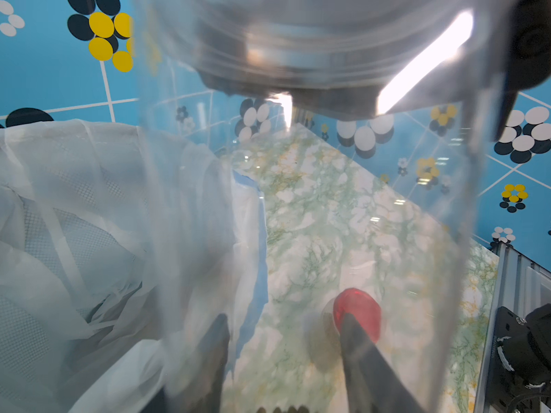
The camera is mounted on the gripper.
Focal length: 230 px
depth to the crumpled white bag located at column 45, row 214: 239 mm
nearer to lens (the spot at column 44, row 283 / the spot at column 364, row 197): The spot at column 44, row 283
